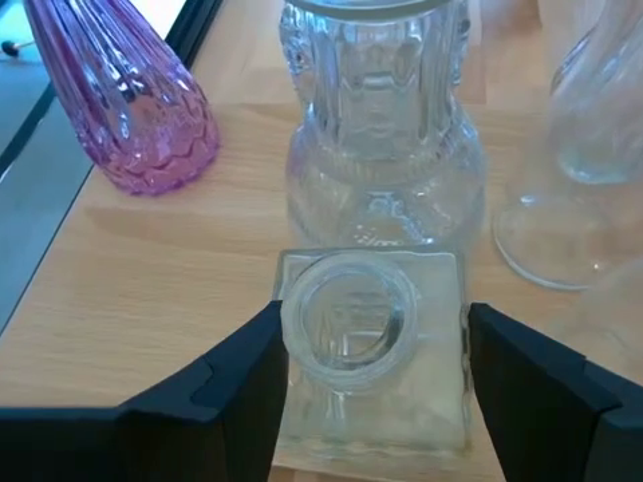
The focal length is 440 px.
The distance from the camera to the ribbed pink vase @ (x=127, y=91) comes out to 19cm.
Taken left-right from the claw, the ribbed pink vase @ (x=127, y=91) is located 10cm to the left.
